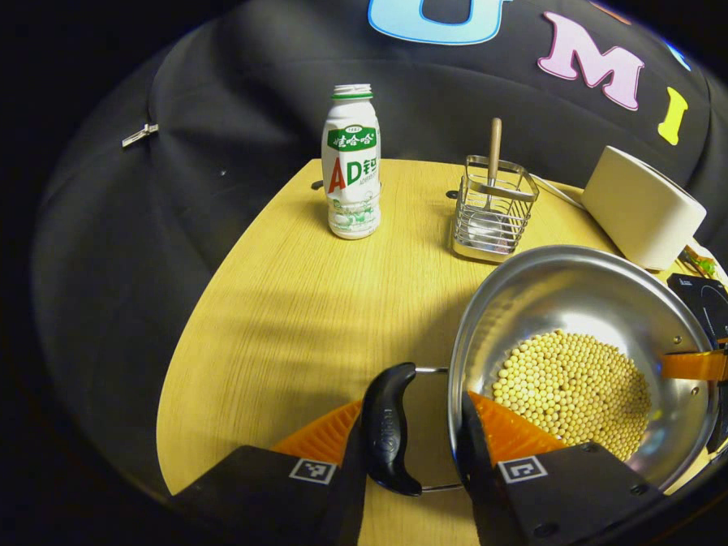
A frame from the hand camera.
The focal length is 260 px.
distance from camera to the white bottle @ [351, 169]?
About 23.7 cm

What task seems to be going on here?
A gripper seems to be taking hold of a pot by its handle, perhaps to move or tip it.

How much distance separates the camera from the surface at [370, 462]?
About 8.4 cm

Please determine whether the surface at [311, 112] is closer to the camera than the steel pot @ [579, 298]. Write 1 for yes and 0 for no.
0

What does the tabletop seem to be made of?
Light-coloured wood or wood laminate

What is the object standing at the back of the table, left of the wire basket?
A white and green drink bottle

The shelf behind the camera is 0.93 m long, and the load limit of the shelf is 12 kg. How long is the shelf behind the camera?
The shelf behind the camera is 0.93 m long.

